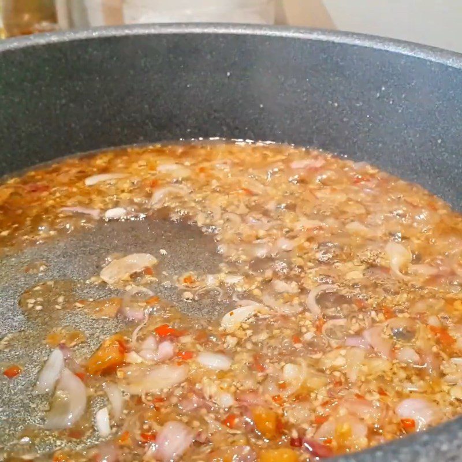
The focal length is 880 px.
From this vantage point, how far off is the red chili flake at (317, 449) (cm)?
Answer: 34
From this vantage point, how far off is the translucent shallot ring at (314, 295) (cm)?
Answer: 41
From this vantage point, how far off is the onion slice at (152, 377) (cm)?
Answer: 37
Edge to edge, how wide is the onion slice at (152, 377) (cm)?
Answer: 1
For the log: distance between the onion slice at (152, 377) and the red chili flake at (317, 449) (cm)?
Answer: 8
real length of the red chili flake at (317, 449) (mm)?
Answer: 12
